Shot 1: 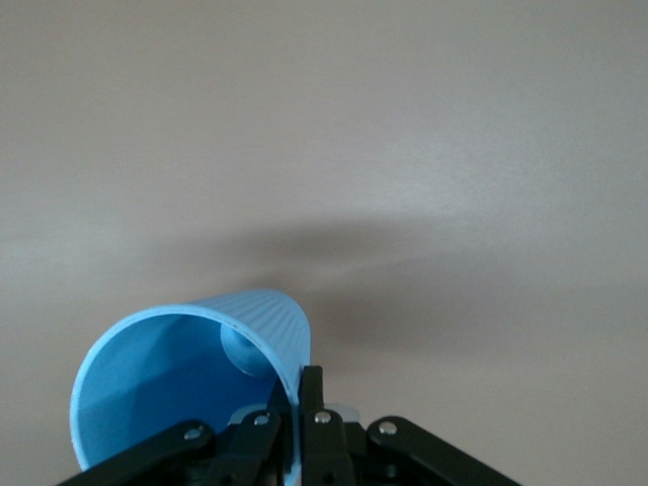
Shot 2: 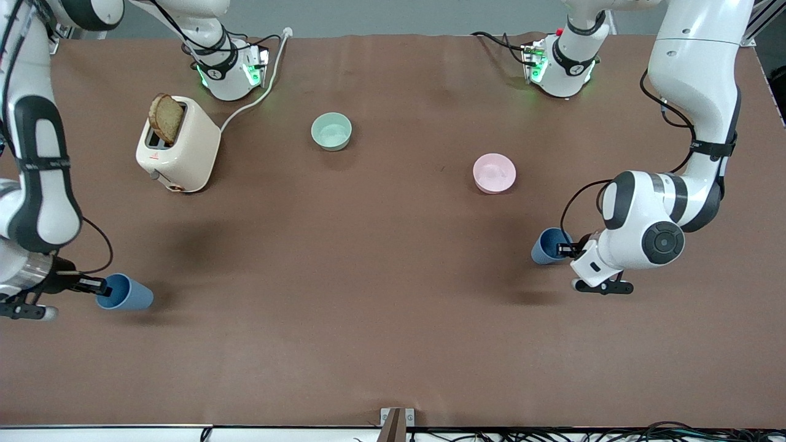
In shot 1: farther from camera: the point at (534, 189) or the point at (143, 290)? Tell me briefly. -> The point at (143, 290) is further.
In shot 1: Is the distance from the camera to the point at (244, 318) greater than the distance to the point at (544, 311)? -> No.
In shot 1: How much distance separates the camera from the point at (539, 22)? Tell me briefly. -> 26.9cm, roughly.
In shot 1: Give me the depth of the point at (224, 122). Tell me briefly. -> It's about 30.2cm away.
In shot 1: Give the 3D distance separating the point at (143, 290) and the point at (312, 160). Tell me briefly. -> I get 17.4cm.
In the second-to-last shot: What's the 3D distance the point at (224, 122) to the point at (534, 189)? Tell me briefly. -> About 23.5cm apart.
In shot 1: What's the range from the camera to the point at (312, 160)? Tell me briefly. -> Roughly 29.6cm from the viewpoint.
